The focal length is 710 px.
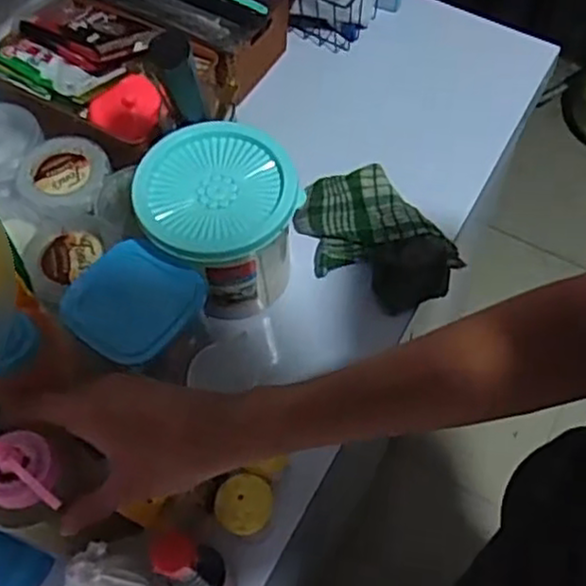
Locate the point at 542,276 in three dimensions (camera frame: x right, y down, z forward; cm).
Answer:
(59.0, -4.1, 163.5)

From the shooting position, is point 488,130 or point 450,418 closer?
point 450,418

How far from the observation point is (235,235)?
0.58 m

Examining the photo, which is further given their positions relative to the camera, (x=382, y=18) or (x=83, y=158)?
(x=382, y=18)

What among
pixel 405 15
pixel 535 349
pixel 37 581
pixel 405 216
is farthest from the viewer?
pixel 405 15

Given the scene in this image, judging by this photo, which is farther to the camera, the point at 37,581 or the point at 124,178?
the point at 124,178

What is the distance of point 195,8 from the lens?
0.74 m

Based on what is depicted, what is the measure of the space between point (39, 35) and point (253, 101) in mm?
281

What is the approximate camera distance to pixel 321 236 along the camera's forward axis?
0.73m

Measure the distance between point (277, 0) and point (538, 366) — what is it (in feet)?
1.85

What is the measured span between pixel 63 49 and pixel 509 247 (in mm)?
1175

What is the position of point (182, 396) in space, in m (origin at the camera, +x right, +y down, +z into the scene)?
(-0.067, 0.063, 0.462)

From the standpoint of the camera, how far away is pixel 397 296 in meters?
0.70

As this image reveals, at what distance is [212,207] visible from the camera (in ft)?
1.98

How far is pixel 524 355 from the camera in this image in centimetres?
41.8

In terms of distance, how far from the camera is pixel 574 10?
1.46 metres

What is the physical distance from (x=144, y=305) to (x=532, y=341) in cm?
32.0

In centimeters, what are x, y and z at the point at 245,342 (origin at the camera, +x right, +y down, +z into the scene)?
(-4.3, 4.5, 69.3)

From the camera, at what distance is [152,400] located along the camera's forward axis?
0.46 meters

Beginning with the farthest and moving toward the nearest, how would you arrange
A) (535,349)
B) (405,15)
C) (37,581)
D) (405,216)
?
(405,15), (405,216), (37,581), (535,349)

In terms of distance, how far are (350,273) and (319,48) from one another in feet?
1.08

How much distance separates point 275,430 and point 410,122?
2.081 feet

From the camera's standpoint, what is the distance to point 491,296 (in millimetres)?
1644
